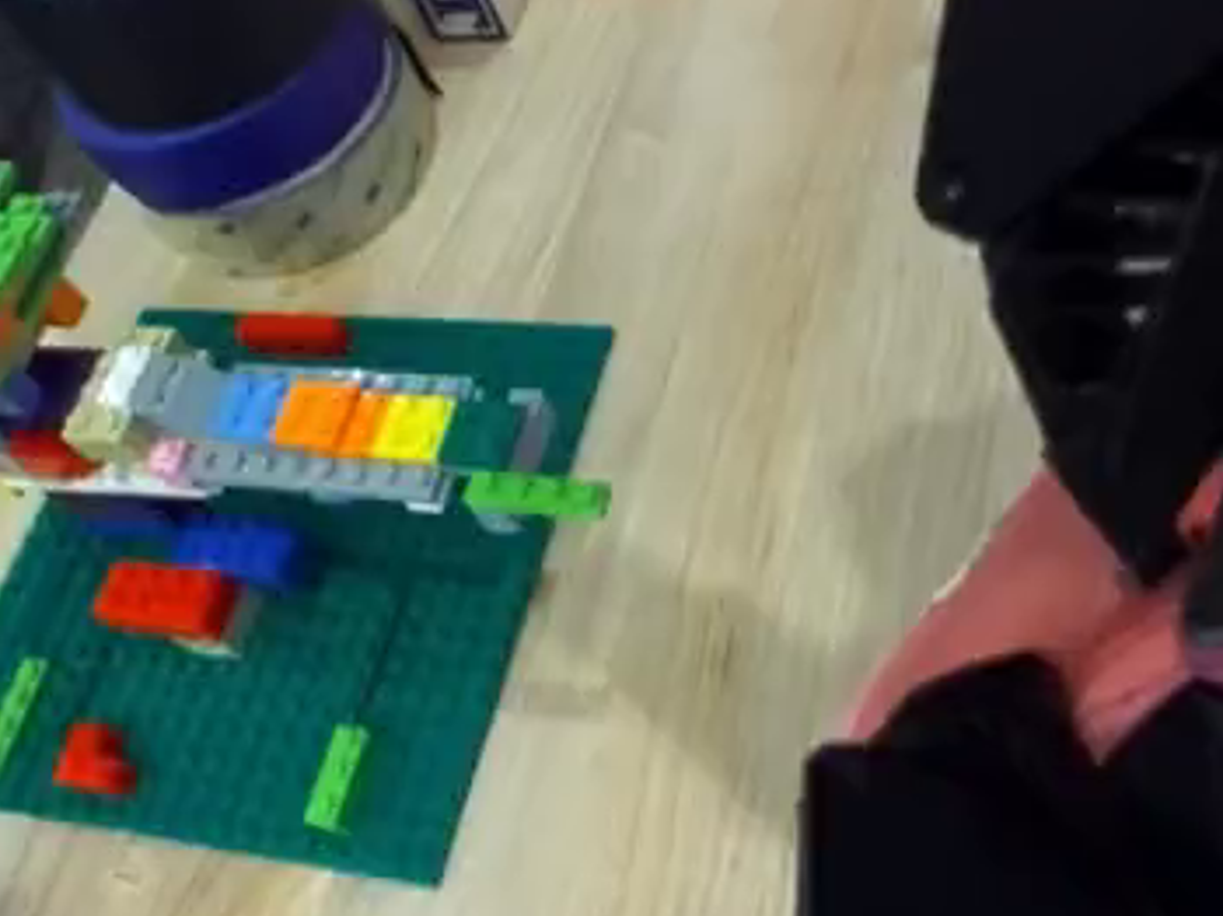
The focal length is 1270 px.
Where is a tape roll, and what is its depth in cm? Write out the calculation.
Position in the image: (232, 159)
Edge pixels: (95, 162), (381, 81)
Size in pixels = sqrt((381 - 95)^2 + (162 - 81)^2) = 297 px
Actual size ≈ 8.6 cm
Depth = focal length * actual size / size in pixels = 1270 * 8.6 / 297 = 36.8 cm
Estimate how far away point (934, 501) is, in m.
0.313
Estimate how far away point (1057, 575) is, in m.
0.197
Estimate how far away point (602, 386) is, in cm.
35.2
